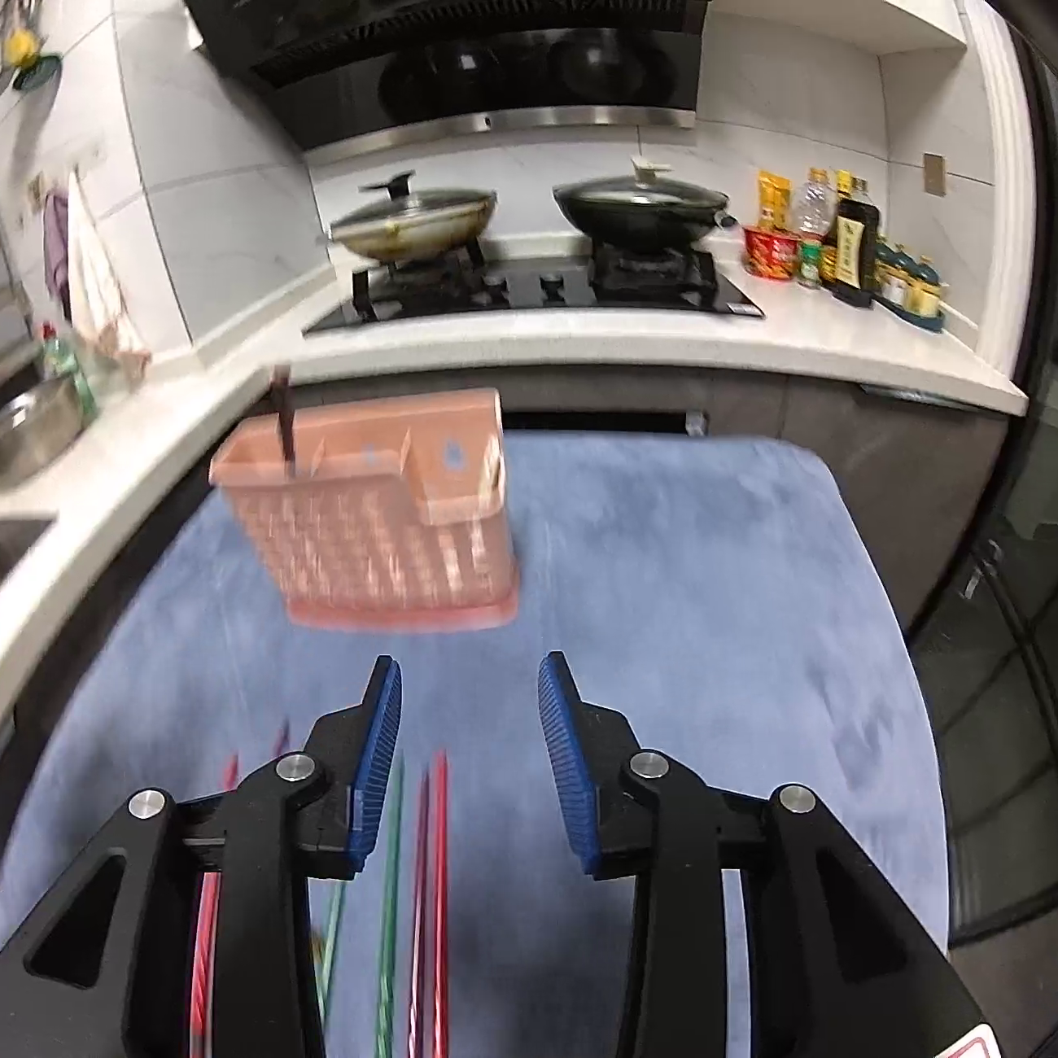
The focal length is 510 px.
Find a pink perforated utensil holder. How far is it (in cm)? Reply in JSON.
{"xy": [390, 531], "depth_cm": 30.2}
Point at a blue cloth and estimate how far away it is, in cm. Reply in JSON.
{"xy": [710, 596], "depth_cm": 33.9}
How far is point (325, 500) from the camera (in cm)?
28.9
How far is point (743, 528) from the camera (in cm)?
38.1
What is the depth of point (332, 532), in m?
0.309
